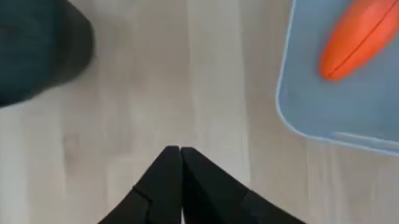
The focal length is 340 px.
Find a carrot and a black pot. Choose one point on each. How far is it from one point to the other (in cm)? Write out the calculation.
Carrot: pixel (369, 11), depth ≈ 23.5 cm
Black pot: pixel (8, 29), depth ≈ 26.6 cm
Offset in the image plane ≈ 26.5 cm
Depth offset = 26.6 - 23.5 = 3.1 cm
Straight-line distance = √(offset in the image plane² + depth offset²) = √(26.5² + 3.1²) = 26.7 cm
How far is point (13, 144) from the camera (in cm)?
37.5
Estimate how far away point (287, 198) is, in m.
0.290
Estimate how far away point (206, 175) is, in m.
0.084
